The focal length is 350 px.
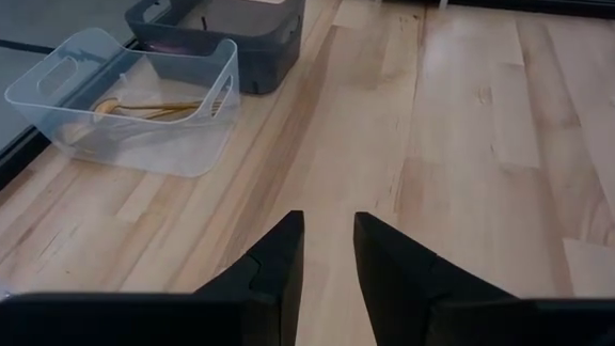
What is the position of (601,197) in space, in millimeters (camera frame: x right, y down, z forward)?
(277, 23, 327)

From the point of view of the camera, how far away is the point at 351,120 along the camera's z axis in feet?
1.314

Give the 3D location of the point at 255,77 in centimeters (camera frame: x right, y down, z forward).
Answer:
(-6.3, -11.5, 41.6)

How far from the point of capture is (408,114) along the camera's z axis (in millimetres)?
406

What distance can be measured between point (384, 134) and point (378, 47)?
7.11 inches

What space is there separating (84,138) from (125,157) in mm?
40

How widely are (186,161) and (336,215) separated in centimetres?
16.0

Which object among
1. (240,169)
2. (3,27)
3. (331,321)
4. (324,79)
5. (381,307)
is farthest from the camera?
(3,27)

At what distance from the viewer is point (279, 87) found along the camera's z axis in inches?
17.45

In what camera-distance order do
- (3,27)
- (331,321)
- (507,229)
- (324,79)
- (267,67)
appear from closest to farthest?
(331,321) → (507,229) → (267,67) → (324,79) → (3,27)

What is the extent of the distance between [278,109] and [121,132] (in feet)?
0.572

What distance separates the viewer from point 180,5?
491 millimetres

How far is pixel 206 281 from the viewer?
0.279 meters

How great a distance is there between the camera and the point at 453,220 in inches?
12.37

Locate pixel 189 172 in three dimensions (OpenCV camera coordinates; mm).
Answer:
(-121, -1, 351)

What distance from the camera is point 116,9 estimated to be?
8.068 feet

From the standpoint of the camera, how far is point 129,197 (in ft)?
1.096

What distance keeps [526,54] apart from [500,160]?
225 mm

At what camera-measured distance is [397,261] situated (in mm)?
72

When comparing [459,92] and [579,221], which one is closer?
[579,221]

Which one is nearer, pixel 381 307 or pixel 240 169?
pixel 381 307

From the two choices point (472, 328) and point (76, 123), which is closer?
point (472, 328)

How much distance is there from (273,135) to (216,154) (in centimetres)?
6.7
